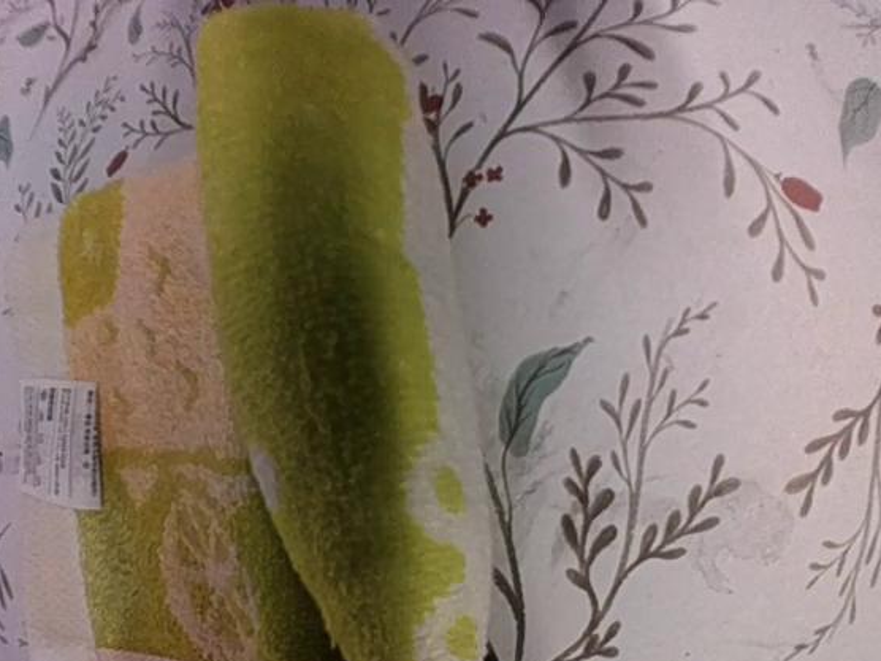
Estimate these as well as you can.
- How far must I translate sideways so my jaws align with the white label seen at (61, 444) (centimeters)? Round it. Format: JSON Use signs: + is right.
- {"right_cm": -9}
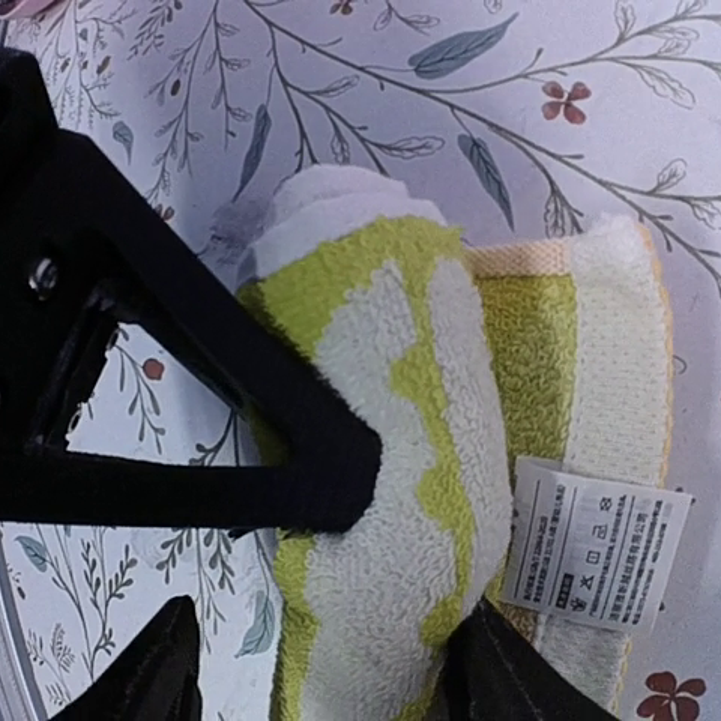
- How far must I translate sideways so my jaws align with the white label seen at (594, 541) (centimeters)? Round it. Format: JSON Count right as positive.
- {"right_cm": 5}
